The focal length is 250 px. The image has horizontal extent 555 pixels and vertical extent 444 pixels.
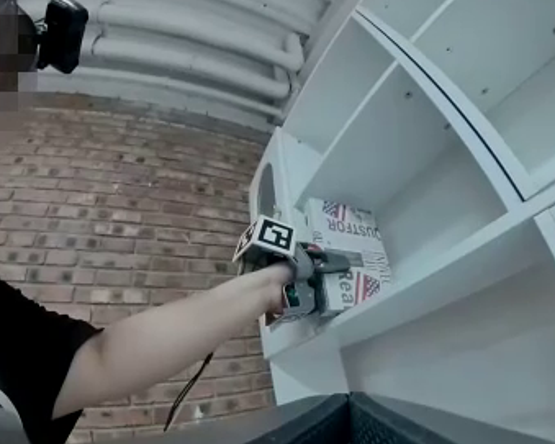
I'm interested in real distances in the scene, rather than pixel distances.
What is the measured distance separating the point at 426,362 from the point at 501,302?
239 millimetres

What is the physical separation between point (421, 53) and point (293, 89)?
112.6 centimetres

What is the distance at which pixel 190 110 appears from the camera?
1391 millimetres

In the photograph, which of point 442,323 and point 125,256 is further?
point 125,256

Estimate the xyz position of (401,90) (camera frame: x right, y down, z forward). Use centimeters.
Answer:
(19.8, -23.6, 37.8)

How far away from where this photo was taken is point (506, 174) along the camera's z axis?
0.17 m

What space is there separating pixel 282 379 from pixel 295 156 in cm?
64.4

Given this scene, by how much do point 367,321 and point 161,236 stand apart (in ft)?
2.54

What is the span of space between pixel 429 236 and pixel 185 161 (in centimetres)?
105.4

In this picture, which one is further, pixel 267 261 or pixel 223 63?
pixel 223 63

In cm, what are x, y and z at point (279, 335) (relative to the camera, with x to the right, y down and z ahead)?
(-0.5, 27.5, 57.7)

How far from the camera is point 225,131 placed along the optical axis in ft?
4.54

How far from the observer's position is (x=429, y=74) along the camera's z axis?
10.71 inches

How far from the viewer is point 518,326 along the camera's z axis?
0.28 metres

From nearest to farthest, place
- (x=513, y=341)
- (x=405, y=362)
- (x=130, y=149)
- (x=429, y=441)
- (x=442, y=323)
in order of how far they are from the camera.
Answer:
(x=429, y=441) < (x=513, y=341) < (x=442, y=323) < (x=405, y=362) < (x=130, y=149)

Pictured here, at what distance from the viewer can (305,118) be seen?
2.492 ft

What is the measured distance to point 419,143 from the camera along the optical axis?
18.36 inches

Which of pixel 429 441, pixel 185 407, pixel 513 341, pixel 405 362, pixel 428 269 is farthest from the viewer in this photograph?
pixel 185 407

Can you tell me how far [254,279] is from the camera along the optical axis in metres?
0.36

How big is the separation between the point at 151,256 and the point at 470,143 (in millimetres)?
916

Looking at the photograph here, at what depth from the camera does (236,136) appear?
1.40 m

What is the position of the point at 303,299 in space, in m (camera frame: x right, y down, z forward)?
(0.037, 0.115, 0.362)

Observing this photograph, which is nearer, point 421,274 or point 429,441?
point 429,441
